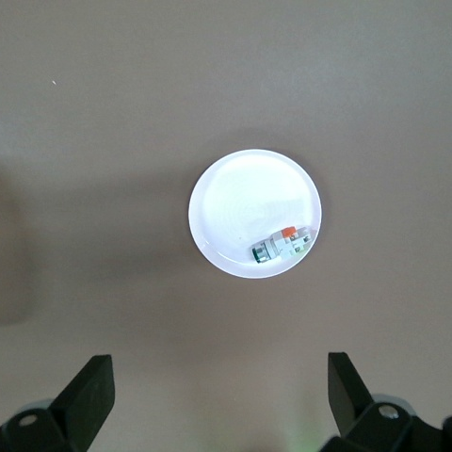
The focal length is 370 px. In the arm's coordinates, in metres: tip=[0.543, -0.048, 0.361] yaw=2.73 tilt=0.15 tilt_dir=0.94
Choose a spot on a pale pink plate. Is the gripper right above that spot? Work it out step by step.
Pale pink plate: at (243, 203)
Going straight down, the gripper lands at: (243, 202)
Gap right in the image ≈ 0.001 m
Gap up in the image ≈ -0.002 m
Image right, in the arm's axes = (cos(yaw), sin(yaw)) = (cos(2.73), sin(2.73)) = (-0.916, 0.400)
Image up, in the arm's axes = (-sin(yaw), cos(yaw)) = (-0.400, -0.916)
Move = gap right × image right + gap up × image up = 0.001 × (-0.916, 0.400) + (-0.002) × (-0.400, -0.916) = (0.000, 0.002) m
Target = tip + move = (0.543, -0.048) + (0.000, 0.002) = (0.543, -0.046) m
Distance to move = √(0.000² + 0.002²) = 0.002 m
Lined up (within 0.02 m)? 0.002 < 0.02, so yes
